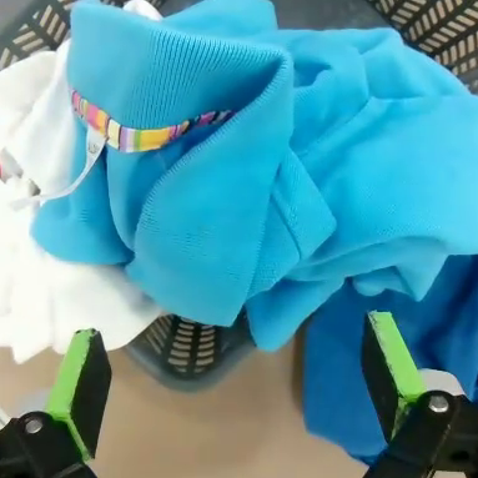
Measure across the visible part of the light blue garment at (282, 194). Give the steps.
True size: about 14.9 cm
Edge pixels: (256, 342), (312, 31)
Apparent size = sqrt((312 - 256)^2 + (342 - 31)^2) = 316 px
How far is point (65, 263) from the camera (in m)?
0.194
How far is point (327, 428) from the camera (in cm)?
30.3
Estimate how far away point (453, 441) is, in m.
0.086
